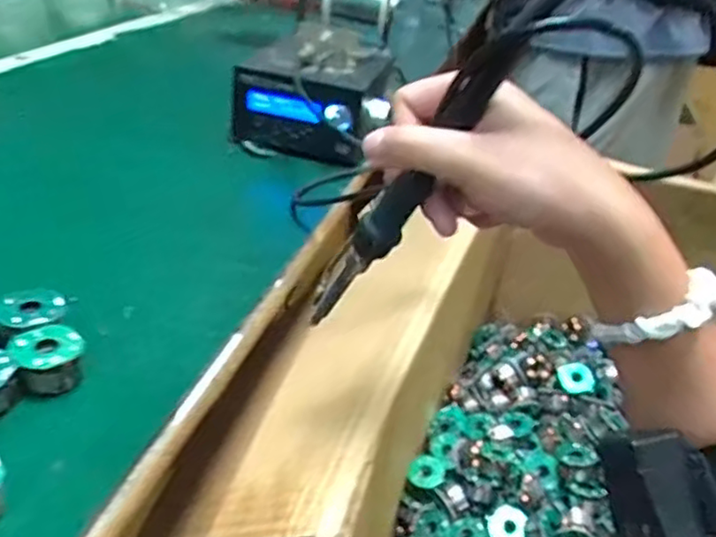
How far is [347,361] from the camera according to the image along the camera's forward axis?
45.4cm

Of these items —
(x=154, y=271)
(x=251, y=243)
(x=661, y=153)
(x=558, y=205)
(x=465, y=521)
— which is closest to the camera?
(x=558, y=205)

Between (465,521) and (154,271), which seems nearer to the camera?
(154,271)

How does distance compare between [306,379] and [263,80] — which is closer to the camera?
[306,379]

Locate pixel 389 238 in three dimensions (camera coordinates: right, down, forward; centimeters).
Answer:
(1.5, -1.5, 32.8)

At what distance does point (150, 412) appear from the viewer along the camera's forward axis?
31.5cm

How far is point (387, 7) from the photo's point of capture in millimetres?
685

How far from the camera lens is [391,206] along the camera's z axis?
320 millimetres

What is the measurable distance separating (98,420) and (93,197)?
248 mm

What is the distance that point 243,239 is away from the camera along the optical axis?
0.474m

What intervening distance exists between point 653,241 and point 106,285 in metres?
0.303

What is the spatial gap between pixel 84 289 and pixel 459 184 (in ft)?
0.788

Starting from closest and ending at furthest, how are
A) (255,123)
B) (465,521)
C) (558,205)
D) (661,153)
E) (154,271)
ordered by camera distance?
(558,205) < (154,271) < (465,521) < (255,123) < (661,153)

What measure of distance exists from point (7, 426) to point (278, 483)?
0.468 feet

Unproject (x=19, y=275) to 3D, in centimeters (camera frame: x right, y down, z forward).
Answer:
(-20.0, 0.4, 39.4)

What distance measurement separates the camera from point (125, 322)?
1.221 feet

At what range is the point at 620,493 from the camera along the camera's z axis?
0.273 m

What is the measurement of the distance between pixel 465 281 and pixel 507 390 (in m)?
0.124

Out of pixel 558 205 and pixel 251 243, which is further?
pixel 251 243

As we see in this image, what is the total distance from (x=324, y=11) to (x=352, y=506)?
1.762 feet

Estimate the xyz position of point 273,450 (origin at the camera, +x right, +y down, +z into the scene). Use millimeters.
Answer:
(-51, 110, 402)

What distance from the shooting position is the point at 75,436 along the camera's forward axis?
30.2 centimetres

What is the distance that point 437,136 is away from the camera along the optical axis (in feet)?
0.907
